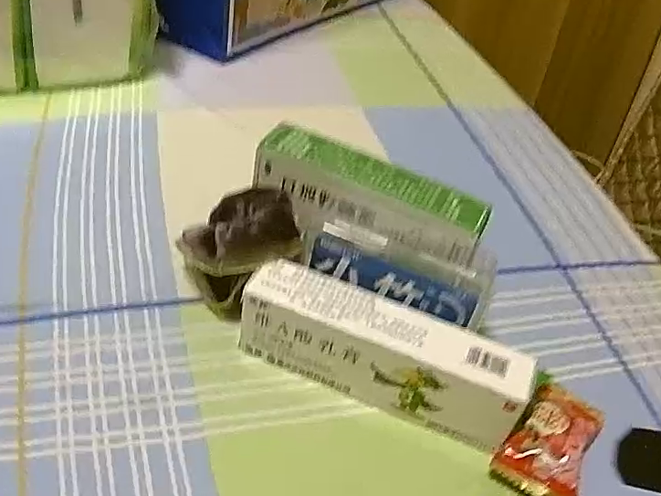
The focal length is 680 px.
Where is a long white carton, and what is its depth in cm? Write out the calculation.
Pixel: (426, 369)
Edges: (244, 296), (523, 409)
Size in the image = sqrt((523 - 244)^2 + (409 - 296)^2) = 301 px
Actual size ≈ 12.5 cm
Distance from the camera = focal length * actual size / size in the image = 680 * 12.5 / 301 = 28.2 cm
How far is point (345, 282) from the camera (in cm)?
29.9
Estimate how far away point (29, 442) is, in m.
0.270
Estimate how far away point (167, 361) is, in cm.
30.4
